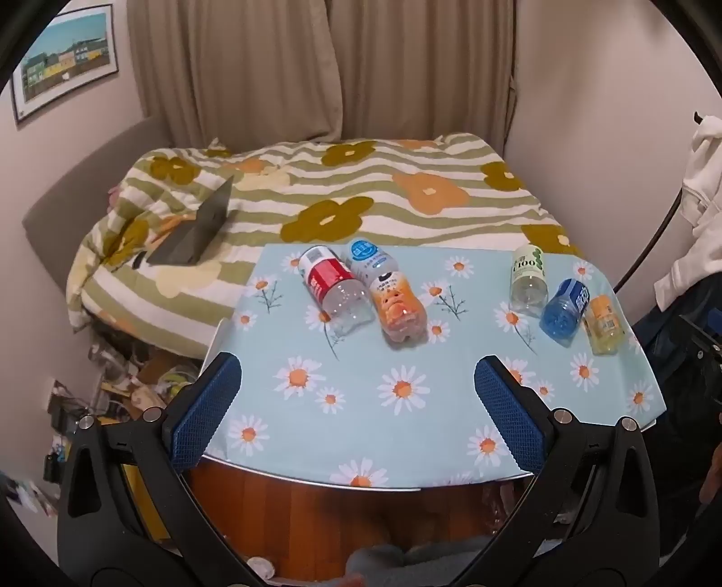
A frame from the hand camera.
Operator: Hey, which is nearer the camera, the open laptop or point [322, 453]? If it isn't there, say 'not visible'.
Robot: Point [322, 453].
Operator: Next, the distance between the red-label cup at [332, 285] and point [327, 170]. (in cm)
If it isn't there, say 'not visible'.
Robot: 92.9 cm.
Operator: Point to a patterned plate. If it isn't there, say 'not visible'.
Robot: not visible
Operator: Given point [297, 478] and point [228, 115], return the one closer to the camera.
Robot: Point [297, 478].
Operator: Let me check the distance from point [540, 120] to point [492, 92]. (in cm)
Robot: 41.2 cm.
